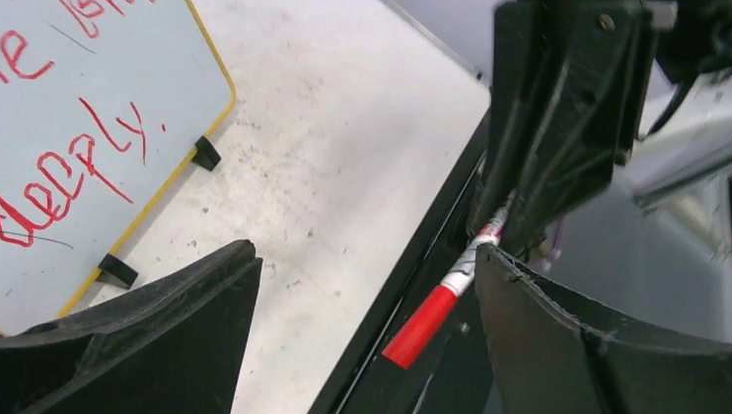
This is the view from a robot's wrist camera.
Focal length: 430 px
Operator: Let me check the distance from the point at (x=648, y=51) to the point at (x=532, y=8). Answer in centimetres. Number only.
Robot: 5.9
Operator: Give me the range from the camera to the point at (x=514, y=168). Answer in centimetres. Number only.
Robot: 21.7
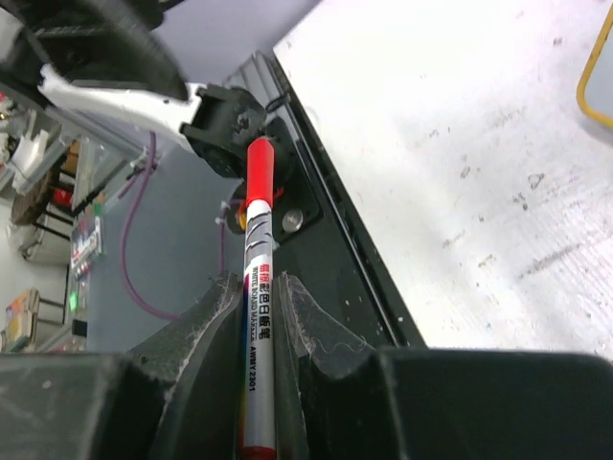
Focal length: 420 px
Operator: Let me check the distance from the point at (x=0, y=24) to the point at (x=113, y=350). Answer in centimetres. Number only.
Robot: 48.1
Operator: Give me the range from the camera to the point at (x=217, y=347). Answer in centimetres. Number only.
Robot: 7.9
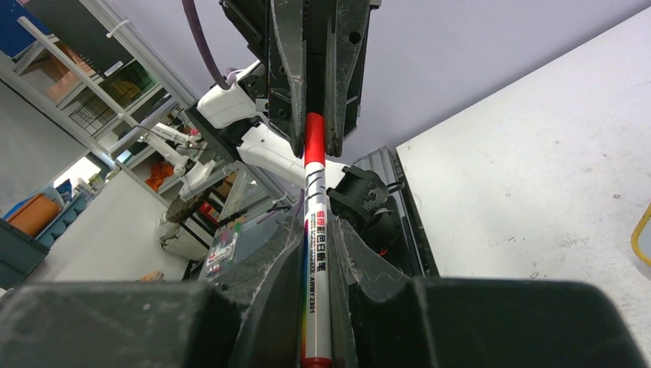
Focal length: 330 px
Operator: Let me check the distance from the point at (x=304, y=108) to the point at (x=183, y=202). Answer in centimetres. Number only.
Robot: 192.8
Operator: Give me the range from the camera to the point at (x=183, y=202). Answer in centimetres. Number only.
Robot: 193.0
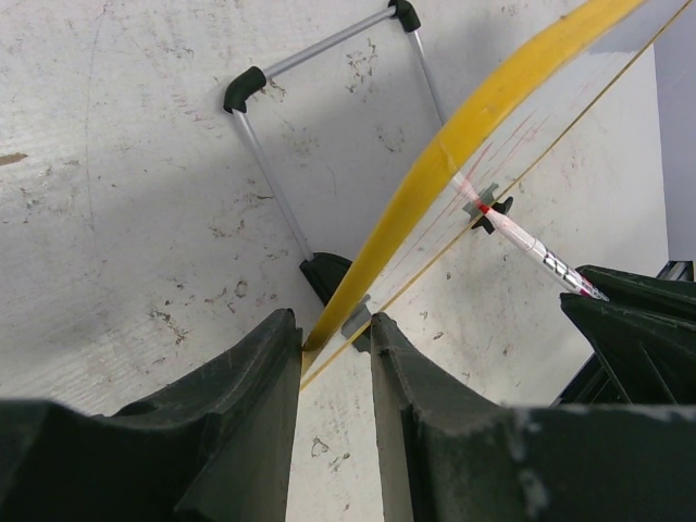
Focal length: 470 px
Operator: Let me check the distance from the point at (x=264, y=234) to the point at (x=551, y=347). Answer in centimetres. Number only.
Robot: 34.4
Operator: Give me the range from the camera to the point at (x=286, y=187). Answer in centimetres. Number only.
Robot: 25.7
